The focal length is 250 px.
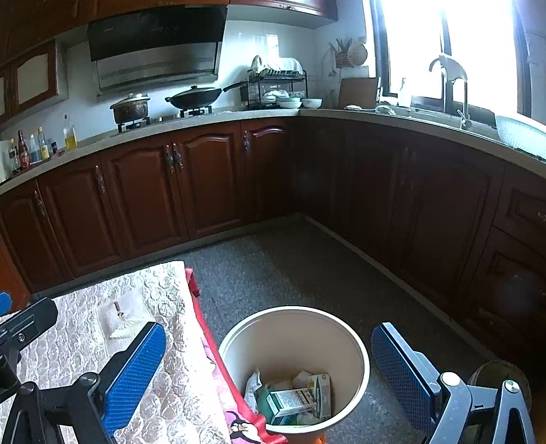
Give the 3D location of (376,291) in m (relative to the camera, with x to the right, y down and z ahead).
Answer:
(0.511, 0.331, 1.141)

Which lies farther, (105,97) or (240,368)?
(105,97)

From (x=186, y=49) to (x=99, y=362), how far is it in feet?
6.172

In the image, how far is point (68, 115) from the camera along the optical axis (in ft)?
3.802

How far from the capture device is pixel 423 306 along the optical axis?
1011mm

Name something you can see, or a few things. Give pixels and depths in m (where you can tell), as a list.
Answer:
- trash (291, 398): 0.437 m
- floor (283, 267): 1.380 m
- pink cloth (246, 435): 0.172 m
- window (447, 37)
- bin (361, 357): 0.387 m

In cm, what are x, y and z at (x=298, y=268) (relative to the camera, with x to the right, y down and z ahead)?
(13.9, 25.2, 136.4)

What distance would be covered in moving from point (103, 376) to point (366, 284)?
1288 millimetres

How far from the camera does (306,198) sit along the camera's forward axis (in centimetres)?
172.6

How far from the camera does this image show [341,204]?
1.435 meters

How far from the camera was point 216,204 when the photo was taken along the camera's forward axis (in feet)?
4.987

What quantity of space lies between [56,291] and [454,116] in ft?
8.637

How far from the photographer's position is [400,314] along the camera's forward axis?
0.988 metres

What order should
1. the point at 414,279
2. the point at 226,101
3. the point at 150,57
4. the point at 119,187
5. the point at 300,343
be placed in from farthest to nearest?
the point at 226,101, the point at 150,57, the point at 119,187, the point at 414,279, the point at 300,343

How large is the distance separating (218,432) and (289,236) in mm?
1511

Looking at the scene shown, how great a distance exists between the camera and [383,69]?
1542 mm

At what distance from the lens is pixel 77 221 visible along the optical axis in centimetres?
111.0

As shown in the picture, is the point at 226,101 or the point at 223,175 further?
the point at 226,101
